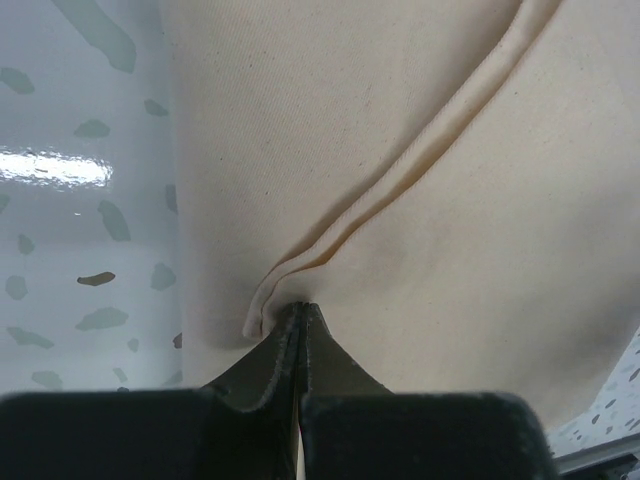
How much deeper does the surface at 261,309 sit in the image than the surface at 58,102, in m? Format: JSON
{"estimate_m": 0.043}
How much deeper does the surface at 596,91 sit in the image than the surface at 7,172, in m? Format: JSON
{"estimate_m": 0.047}
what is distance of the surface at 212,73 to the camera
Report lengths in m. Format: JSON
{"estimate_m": 0.131}
